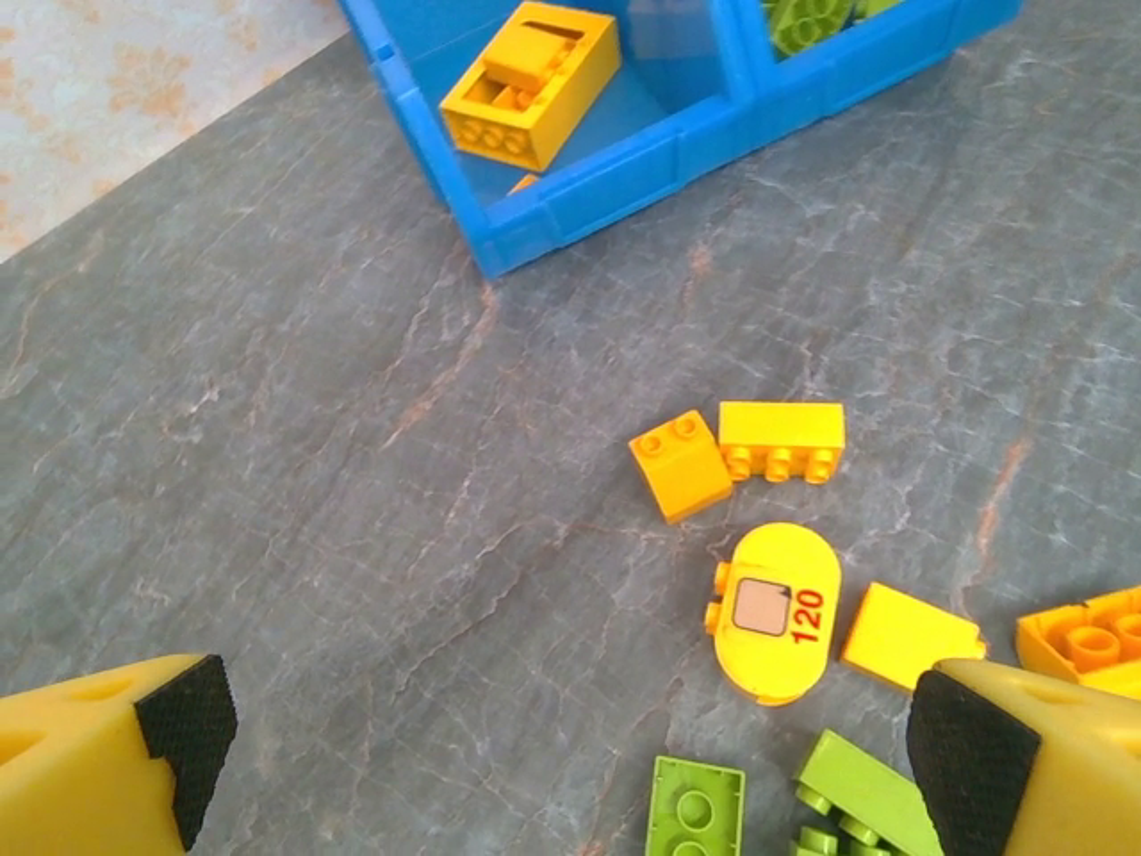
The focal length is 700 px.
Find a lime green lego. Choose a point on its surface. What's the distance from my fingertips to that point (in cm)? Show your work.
Where the fingertips would meet: at (570, 689), depth ≈ 9.4 cm
Lime green lego: at (696, 798), depth ≈ 24.9 cm
Ahead = object depth - fingertip depth = 24.9 - 9.4 = 15.5 cm
Right of the fingertips ≈ 4.7 cm
Down from the fingertips ≈ 9.7 cm
Straight-line distance = √(ahead² + right² + down²) = √(15.5² + 4.7² + 9.7²) = 18.9 cm
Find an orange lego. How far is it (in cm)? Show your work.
Pixel: (680, 459)
Edges: (663, 425), (704, 507)
Apparent size = √((704 - 663)² + (507 - 425)²) = 92 px
Physical size ≈ 3.8 cm
Distance = focal length × physical size / apparent size = 700 × 3.8 / 92 = 28.9 cm
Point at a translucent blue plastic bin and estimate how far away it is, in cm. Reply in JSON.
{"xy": [699, 97], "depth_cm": 35.5}
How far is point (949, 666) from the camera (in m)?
0.086
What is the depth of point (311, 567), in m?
0.330
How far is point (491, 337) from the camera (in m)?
0.366
